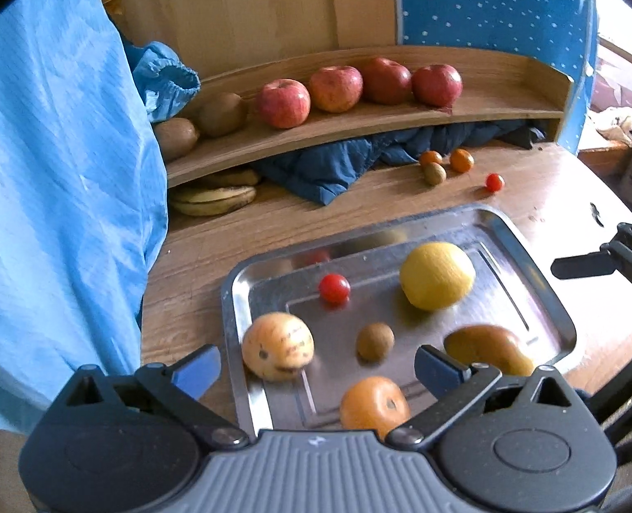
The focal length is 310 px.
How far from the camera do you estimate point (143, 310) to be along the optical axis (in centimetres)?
27.2

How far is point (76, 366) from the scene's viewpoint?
18.1cm

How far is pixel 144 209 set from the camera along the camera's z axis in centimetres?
28.8

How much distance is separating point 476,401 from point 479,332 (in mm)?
136

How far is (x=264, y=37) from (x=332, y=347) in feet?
1.256

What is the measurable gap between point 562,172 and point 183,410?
0.543 m

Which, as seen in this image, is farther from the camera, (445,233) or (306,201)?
(306,201)

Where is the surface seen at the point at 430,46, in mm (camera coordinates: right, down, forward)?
(169, -319, 352)

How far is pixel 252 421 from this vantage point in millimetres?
185

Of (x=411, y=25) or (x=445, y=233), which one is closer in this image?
(x=445, y=233)

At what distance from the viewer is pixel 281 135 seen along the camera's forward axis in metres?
0.328

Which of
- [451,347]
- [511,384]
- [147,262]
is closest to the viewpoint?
[511,384]

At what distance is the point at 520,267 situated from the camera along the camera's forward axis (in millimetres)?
258

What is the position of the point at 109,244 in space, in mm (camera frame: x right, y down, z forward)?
(-180, -12, 219)

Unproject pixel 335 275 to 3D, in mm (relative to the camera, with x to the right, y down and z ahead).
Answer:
(17, 16, 254)

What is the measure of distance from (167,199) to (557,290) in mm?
454

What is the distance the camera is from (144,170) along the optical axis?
27.2 cm

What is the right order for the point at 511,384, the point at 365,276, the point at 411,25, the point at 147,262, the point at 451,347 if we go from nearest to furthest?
the point at 511,384 → the point at 451,347 → the point at 365,276 → the point at 147,262 → the point at 411,25

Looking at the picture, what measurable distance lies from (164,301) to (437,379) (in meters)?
0.264

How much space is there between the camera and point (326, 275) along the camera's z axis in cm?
25.4

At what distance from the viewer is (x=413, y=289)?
0.221 m

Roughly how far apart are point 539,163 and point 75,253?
1.963 feet

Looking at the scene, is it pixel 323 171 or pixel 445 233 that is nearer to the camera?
pixel 445 233
